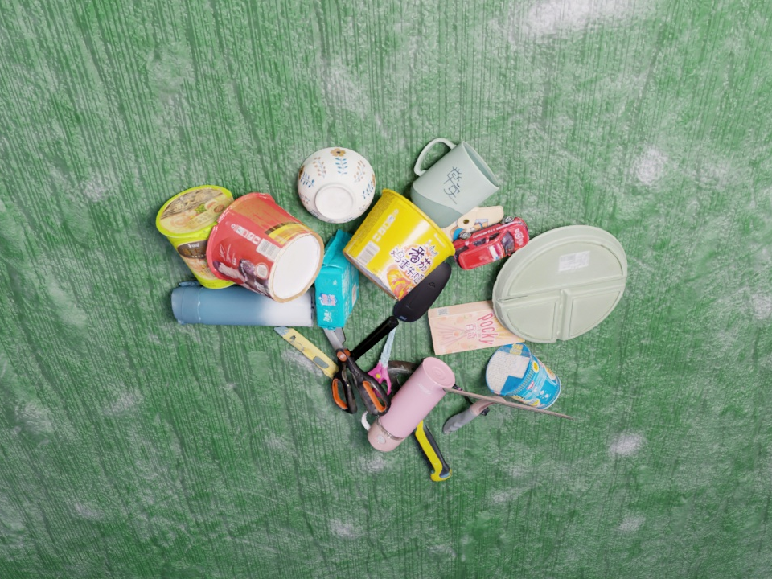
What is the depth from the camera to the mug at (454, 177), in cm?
104.7
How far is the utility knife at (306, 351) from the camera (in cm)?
127.0
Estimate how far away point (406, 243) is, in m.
1.000
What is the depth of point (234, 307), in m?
1.129
